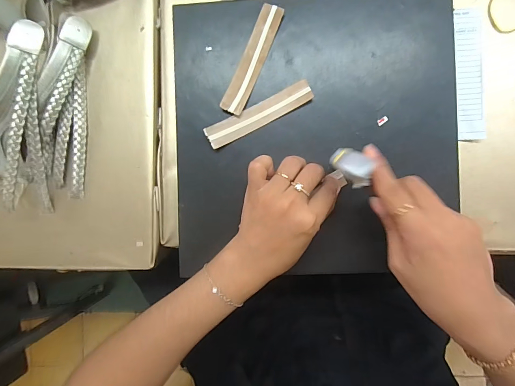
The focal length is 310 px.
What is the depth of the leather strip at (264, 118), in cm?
33.6
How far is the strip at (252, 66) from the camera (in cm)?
33.7
